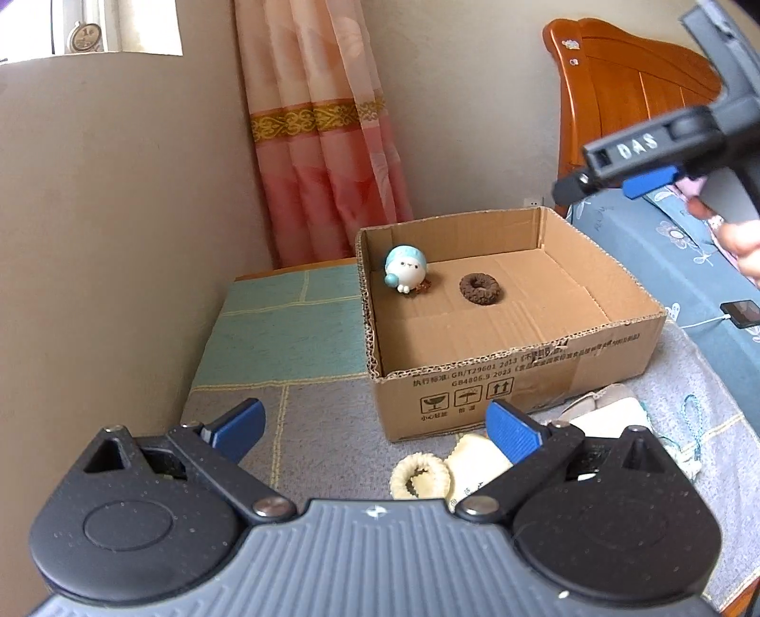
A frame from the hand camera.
Of the statements the cream pouch is nearer or the brown scrunchie at pixel (480, 288) is nearer, regarding closeness to the lens, which one holds? Answer in JSON.
Answer: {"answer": "the cream pouch is nearer"}
If a torch held at the camera lights two identical objects, which ends up lit more strongly, the brown scrunchie at pixel (480, 288) or the cream scrunchie at pixel (421, 482)? Answer in JSON.
Answer: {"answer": "the cream scrunchie"}
